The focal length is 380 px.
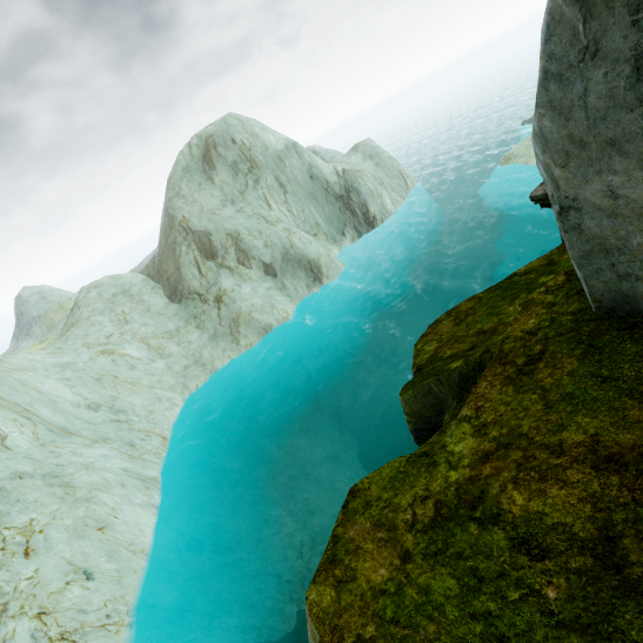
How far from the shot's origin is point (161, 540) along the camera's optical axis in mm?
13414

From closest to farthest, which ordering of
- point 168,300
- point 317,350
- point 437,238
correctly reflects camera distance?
1. point 317,350
2. point 168,300
3. point 437,238

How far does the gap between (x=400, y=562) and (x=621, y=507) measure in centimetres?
159

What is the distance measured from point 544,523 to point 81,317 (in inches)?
1173

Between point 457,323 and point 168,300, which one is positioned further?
point 168,300

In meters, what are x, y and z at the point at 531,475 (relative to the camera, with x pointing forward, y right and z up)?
(2.89, 1.59, -1.17)

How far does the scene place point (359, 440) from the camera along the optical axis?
22876 mm

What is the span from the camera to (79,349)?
21624 millimetres

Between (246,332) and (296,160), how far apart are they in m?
16.7

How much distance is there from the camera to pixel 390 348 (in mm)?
28216

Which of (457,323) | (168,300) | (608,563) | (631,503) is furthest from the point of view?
(168,300)

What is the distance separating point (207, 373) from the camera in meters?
23.0

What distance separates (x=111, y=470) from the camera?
47.6ft

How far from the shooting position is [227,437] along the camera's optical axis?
823 inches

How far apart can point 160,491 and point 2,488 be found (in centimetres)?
546

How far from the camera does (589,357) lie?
3.29 meters

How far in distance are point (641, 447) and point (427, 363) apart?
15.1 ft

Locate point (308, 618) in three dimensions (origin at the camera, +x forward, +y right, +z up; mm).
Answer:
(3039, -114, -2495)

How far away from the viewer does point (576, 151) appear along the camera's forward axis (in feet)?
9.61

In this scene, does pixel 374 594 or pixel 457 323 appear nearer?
pixel 374 594

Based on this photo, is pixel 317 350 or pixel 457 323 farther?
pixel 317 350

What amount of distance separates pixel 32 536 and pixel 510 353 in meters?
14.9

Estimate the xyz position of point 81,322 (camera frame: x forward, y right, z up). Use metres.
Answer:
(25.49, -16.82, -0.10)
